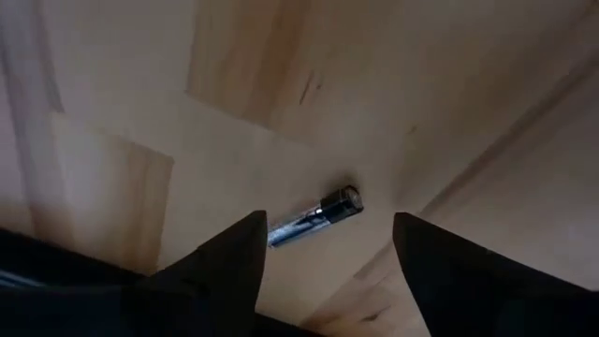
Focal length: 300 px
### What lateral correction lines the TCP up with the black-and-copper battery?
Right by 0.3 centimetres

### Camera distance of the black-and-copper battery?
10.8 centimetres

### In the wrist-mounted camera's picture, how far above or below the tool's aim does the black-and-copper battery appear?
Up by 0.7 centimetres

